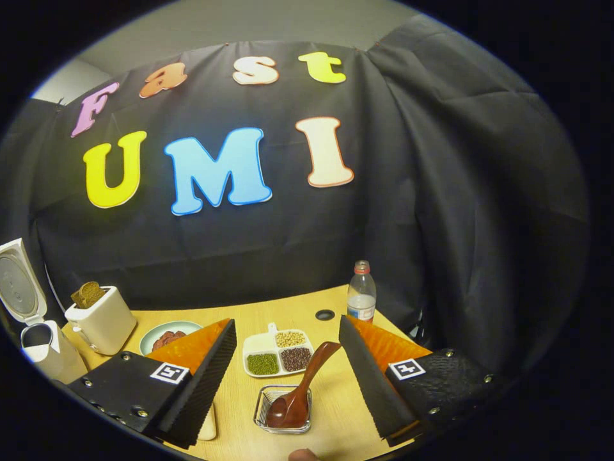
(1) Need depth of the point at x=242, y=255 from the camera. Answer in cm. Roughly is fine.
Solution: 65 centimetres
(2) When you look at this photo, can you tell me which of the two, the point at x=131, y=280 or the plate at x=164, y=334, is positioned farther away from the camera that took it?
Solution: The point at x=131, y=280
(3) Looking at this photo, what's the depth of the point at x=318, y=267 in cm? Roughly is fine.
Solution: 72 centimetres
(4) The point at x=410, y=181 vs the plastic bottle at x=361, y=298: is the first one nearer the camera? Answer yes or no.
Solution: No
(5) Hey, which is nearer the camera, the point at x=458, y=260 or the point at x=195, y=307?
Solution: The point at x=458, y=260
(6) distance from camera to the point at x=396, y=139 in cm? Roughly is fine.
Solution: 66 centimetres
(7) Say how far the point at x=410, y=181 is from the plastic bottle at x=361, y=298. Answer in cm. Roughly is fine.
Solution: 54 centimetres
